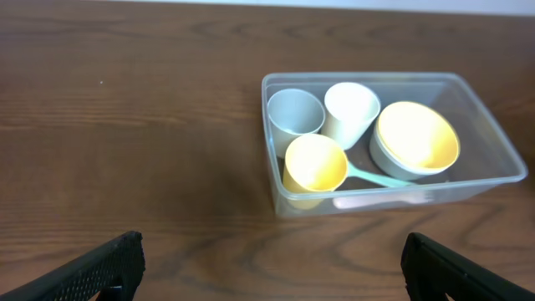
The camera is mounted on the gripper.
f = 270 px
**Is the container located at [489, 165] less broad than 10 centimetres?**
No

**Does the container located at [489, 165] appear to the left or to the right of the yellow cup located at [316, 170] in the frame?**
right

